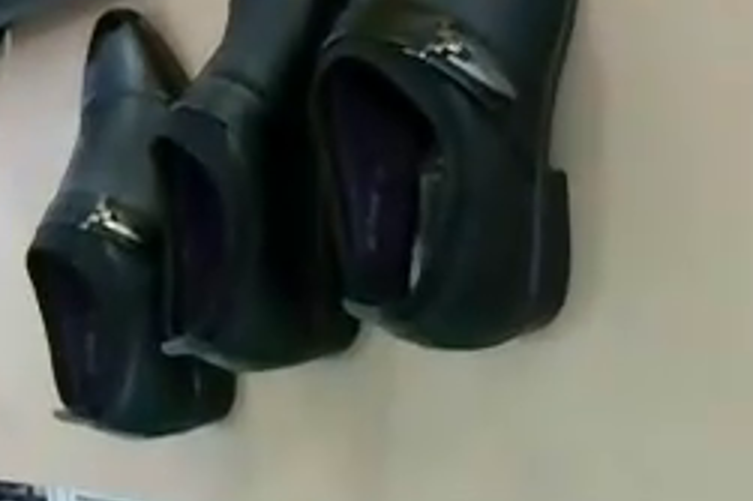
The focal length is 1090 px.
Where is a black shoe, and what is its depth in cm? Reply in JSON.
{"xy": [433, 100], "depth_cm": 41.5}
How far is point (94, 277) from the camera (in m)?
0.558
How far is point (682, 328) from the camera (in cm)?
45.3
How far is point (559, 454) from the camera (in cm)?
49.9
